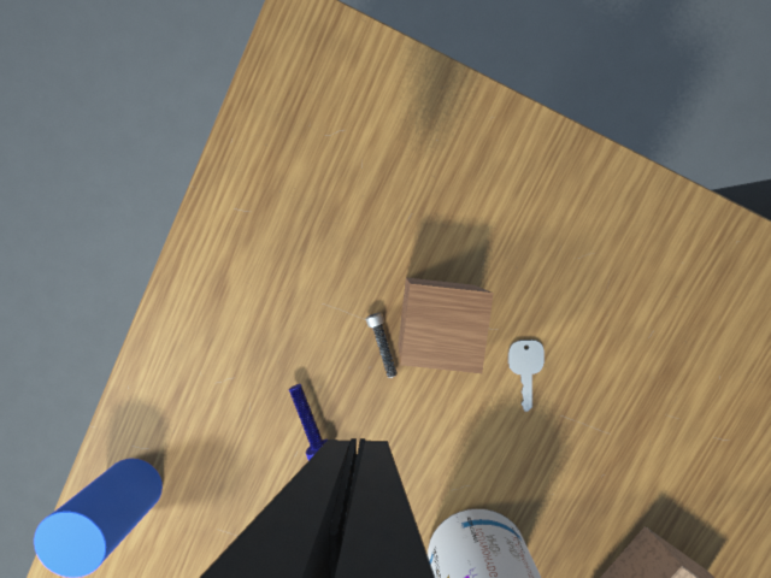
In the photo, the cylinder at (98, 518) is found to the left of the gripper.
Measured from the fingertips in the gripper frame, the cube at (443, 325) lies 4.1 cm right, 2.1 cm up and 11.0 cm forward.
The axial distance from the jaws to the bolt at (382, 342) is 15.0 cm.
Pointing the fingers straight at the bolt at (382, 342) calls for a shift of 0.3 cm right and 0.1 cm up.
